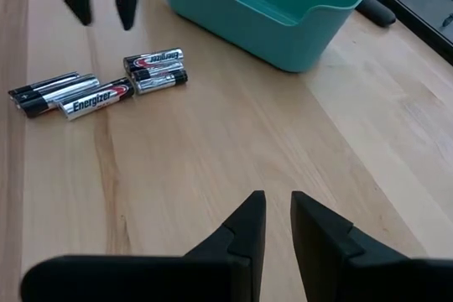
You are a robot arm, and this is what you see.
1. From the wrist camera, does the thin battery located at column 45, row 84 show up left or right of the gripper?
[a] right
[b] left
[b]
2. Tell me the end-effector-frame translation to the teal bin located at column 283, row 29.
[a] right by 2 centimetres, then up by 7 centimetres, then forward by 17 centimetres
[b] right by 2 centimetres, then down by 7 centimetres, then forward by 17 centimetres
[a]
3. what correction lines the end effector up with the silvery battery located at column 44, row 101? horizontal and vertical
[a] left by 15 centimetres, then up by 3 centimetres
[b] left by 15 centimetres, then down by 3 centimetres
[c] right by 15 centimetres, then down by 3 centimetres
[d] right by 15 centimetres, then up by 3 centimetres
[a]
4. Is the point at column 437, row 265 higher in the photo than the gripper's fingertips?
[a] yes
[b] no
[b]
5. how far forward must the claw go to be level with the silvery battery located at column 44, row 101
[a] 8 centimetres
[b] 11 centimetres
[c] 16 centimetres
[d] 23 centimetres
[a]
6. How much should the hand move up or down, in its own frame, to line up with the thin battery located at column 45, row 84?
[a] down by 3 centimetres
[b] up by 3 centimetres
[b]
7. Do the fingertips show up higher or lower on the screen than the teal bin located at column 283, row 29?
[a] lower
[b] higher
[a]
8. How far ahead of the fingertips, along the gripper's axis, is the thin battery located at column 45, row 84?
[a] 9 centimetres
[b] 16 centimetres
[a]
